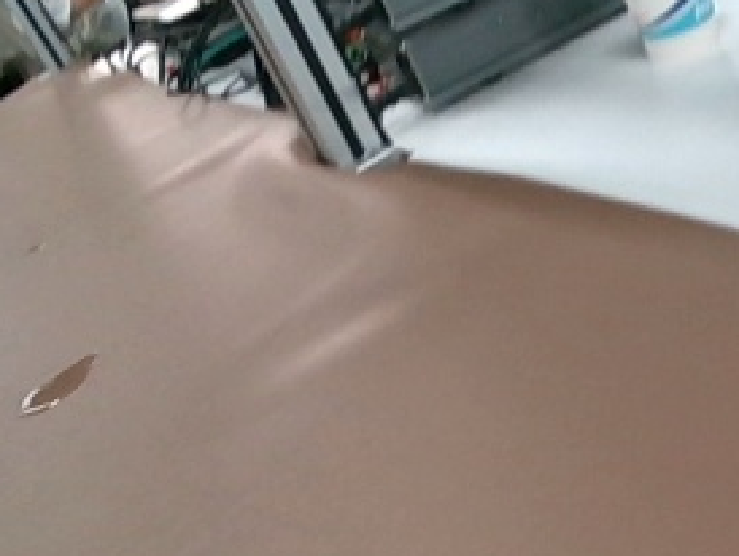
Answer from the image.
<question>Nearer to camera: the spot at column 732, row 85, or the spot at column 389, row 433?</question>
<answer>Comparing how far the spot at column 732, row 85 and the spot at column 389, row 433 are from the camera, the nearer is the spot at column 389, row 433.</answer>
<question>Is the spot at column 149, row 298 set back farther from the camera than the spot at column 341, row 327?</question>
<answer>Yes.</answer>
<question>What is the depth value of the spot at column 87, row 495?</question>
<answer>The range from the camera to the spot at column 87, row 495 is 52.3 cm.</answer>
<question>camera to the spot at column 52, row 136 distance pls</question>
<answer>In this image, the depth of the spot at column 52, row 136 is roughly 135.5 cm.</answer>
